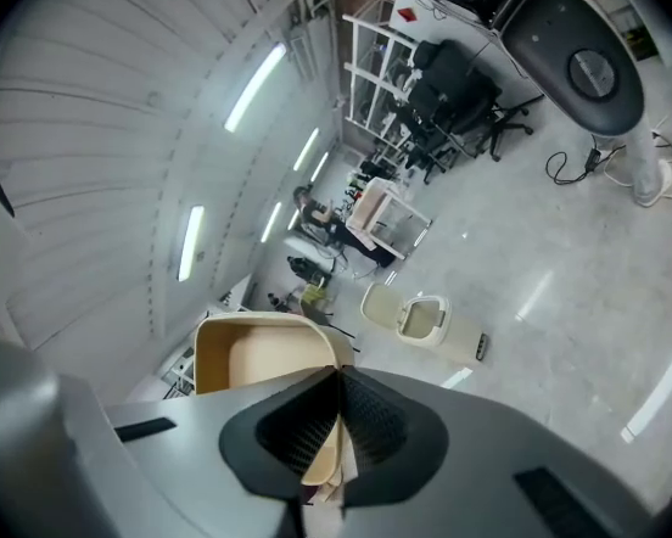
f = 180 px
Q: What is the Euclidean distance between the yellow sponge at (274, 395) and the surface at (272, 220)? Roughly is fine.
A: The camera can't see the yellow sponge from here.
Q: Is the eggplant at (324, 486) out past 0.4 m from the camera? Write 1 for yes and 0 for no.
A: I don't see any eggplant in this image.
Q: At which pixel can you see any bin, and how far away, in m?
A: (421, 319), 0.8 m
